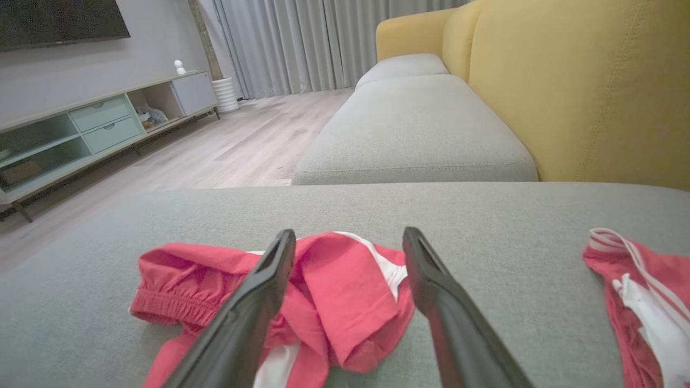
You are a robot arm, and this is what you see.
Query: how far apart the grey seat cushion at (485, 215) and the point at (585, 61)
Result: ~36.5cm
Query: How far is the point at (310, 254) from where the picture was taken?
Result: ~24.4cm
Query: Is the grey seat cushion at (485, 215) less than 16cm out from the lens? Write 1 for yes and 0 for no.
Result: 0
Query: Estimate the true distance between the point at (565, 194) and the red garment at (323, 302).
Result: ~36.5cm
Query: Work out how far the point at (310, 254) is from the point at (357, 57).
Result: ~367.2cm
